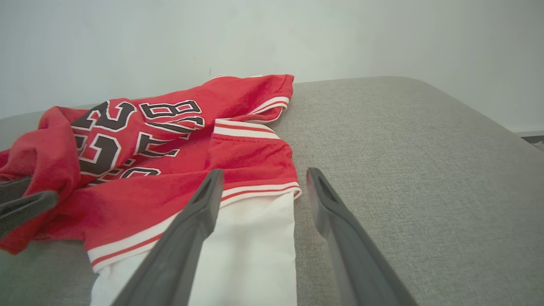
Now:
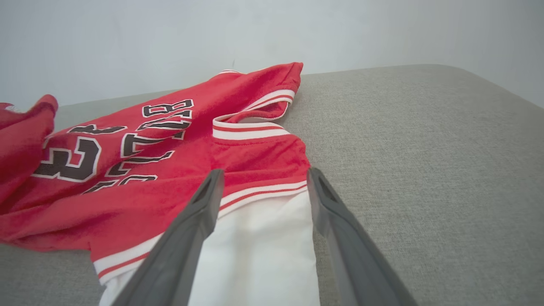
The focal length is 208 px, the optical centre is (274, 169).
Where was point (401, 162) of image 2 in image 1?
[353, 168]
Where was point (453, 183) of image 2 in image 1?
[397, 186]
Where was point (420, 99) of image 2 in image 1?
[377, 109]
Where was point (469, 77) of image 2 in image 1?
[426, 88]
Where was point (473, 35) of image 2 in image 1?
[434, 49]
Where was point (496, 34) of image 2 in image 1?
[455, 48]
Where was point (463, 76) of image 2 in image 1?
[420, 88]
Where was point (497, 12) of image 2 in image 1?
[455, 28]
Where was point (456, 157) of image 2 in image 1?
[402, 162]
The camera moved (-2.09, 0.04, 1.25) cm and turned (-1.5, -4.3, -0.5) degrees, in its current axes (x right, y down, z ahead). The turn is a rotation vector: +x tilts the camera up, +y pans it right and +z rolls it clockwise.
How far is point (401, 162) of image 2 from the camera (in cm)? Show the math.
In image 1: (353, 168)
Lens distortion: small
With the camera's turn undone = (353, 168) rotated by (1.5, 4.3, 0.5) degrees = (371, 163)
Parallax in x = 371 − 401 = -30 px
Pixels from centre = 371 − 274 = 97 px
Depth = (focal length × move right − pixels from centre × move ahead) / parallax = (208 × (-2.09) − 97 × 1.25) / (-30) = (-434.72 − 121.25) / (-30) = -555.97 / (-30) = 18.5 cm
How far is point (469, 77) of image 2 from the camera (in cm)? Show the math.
In image 1: (426, 88)
Lens distortion: too large to triangulate
Depth by eye ≈ 32.5 cm
